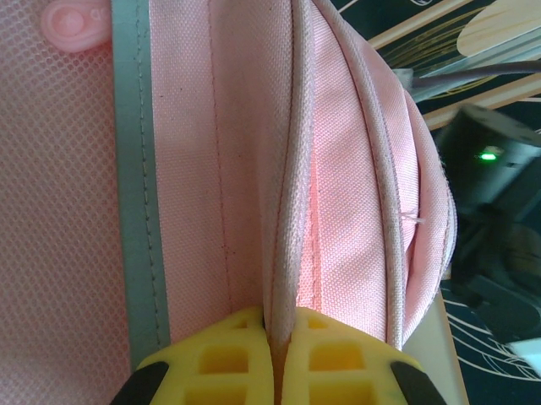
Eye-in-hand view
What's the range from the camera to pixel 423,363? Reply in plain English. 31.1 inches.
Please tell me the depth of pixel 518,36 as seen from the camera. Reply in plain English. About 26.2 inches.
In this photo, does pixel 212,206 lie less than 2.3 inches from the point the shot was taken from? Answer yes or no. no
